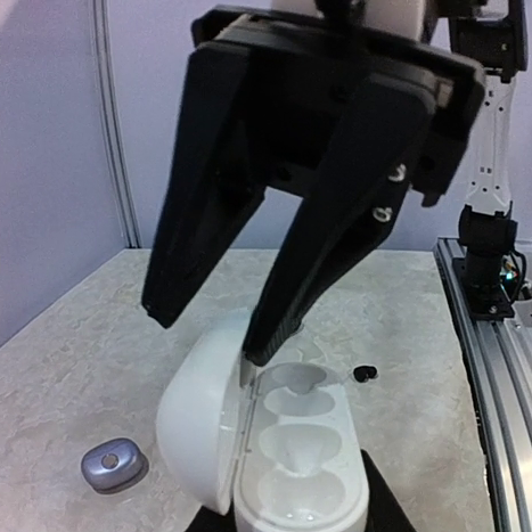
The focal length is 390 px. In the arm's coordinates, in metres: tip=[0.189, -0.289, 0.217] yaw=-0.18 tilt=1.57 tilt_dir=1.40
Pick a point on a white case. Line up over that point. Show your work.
White case: at (268, 438)
Spot straight below the gripper: (300, 468)
Gap right in the picture ~ -0.005 m
Gap up in the picture ~ -0.009 m, ignoring height (the point only appears above the landing spot because of the viewpoint)
Picture right, in the arm's axes = (cos(yaw), sin(yaw)) = (cos(-0.18), sin(-0.18)) = (0.984, -0.179)
Picture up, in the arm's axes = (-sin(yaw), cos(yaw)) = (0.179, 0.984)
Move = gap right * picture right + gap up * picture up = -0.005 * (0.984, -0.179) + (-0.009) * (0.179, 0.984) = (-0.007, -0.008) m
Goal = tip + move = (0.189, -0.289) + (-0.007, -0.008) = (0.182, -0.297) m
Length of the move = sqrt((-0.007)**2 + (-0.008)**2) = 0.011 m
Lined up already (within 0.02 m)? 0.011 < 0.02, so yes
